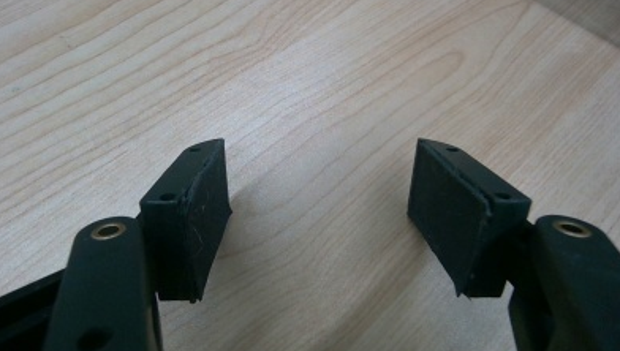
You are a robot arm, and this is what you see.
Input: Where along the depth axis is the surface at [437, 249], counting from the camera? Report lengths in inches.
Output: 3.3
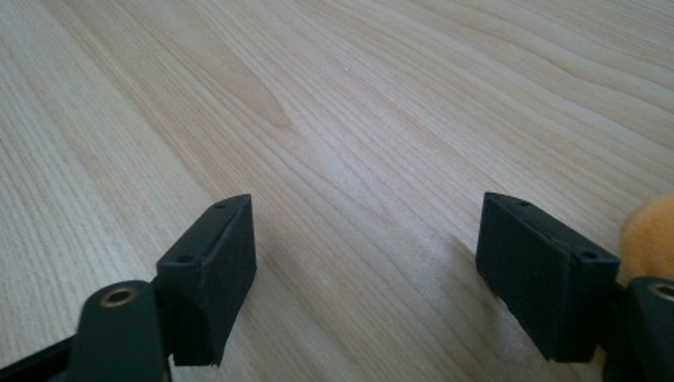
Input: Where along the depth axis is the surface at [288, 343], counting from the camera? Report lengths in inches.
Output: 3.6
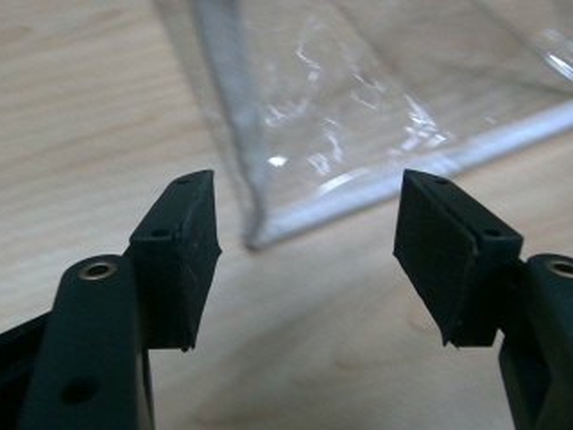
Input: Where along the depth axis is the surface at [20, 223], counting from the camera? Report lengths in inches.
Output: 5.8
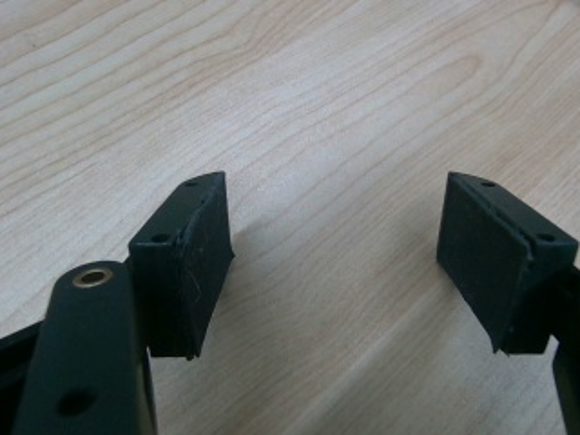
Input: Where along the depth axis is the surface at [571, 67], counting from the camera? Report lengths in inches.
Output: 5.2
